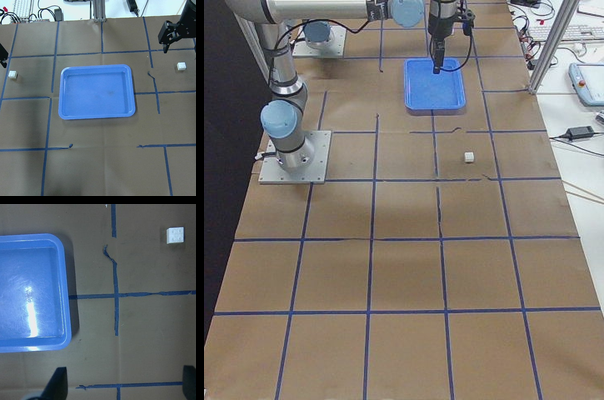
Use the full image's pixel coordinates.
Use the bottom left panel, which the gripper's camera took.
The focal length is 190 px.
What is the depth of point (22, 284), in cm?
45.5
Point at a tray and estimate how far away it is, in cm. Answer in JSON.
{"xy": [19, 294], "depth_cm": 45.9}
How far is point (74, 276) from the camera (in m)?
0.45
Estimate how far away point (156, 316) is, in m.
0.47
